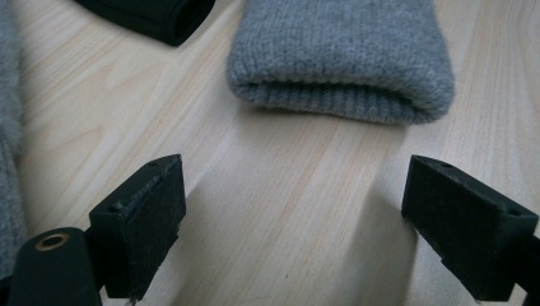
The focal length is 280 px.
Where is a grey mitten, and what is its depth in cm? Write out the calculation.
Position in the image: (345, 59)
Edges: (229, 61), (448, 61)
Size in pixels = 448 - 229 = 219 px
Physical size ~ 7.9 cm
Depth = focal length * physical size / size in pixels = 280 * 7.9 / 219 = 10.1 cm
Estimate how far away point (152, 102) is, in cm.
12.6
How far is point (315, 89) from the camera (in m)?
0.11
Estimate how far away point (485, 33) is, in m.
0.15
